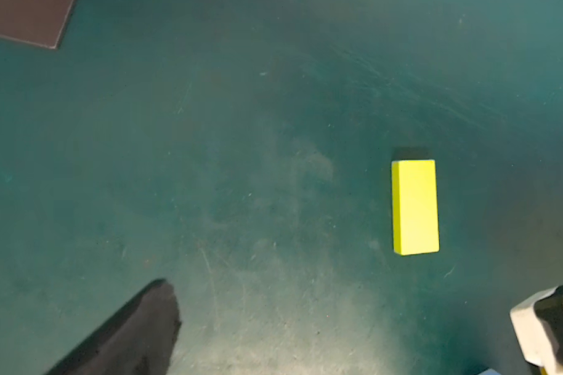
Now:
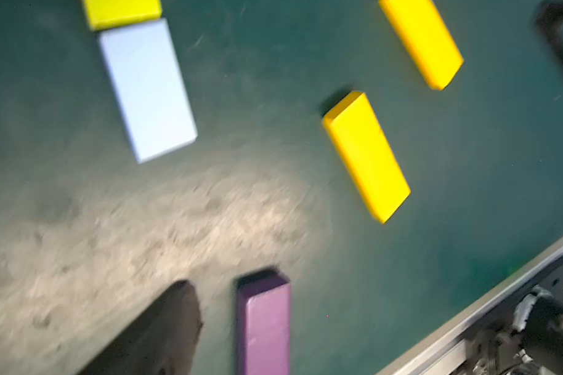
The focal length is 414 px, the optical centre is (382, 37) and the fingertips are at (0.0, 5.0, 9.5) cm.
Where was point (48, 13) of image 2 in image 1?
[376, 238]
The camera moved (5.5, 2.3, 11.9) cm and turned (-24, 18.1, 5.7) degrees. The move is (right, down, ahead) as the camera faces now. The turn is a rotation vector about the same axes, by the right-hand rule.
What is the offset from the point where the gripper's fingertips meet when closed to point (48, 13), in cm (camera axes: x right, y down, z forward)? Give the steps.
Same point in image 1: (376, 238)
Lens distortion: small
Corrected for the turn = (376, 238) rotated by (24, -18.1, -5.7) degrees = (257, 60)
Parallax in x = 257 - 48 = 209 px
Pixels from centre = 257 - 382 = -125 px
Depth = (focal length × move right - pixels from centre × move ahead) / parallax = (414 × 5.5 - (-125) × 11.9) / 209 = (2277 - (-1487.5)) / 209 = 3764.5 / 209 = 18.0 cm
Right of the camera = (x - centre x) × depth / focal length = (48 - 382) × 18.0 / 414 = -14.5 cm
Down from the camera = (y - centre y) × depth / focal length = (13 - 37) × 18.0 / 414 = -1.0 cm
From the fingertips = (right, down, depth) - fingertips = (-14.5, -1.0, 18.0) - (0.0, 5.0, 9.5) = (-14.5, -6.0, 8.5) cm
Between the fingers? no
